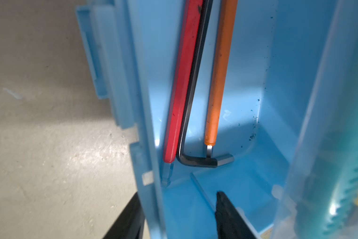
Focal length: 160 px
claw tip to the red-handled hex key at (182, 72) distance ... 8.2 cm
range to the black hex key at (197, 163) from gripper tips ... 6.1 cm
